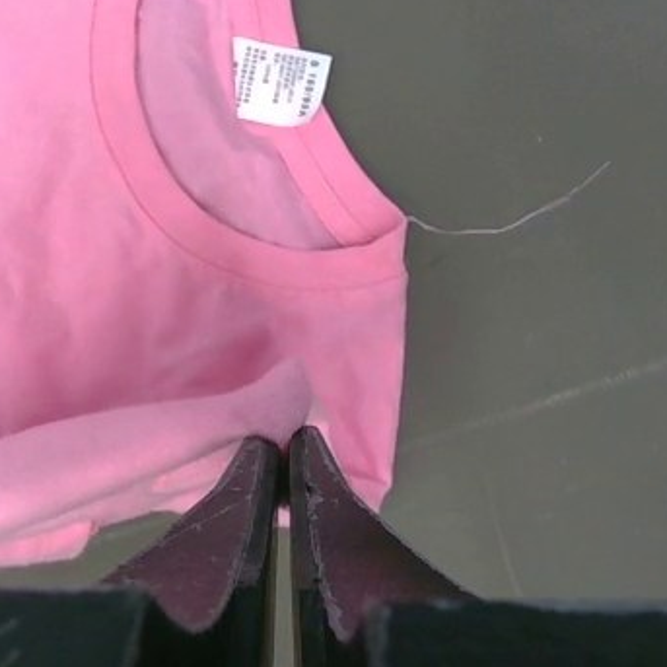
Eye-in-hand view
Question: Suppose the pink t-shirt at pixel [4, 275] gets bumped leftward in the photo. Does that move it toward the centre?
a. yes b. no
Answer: b

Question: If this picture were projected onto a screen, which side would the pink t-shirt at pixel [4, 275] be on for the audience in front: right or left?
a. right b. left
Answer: b

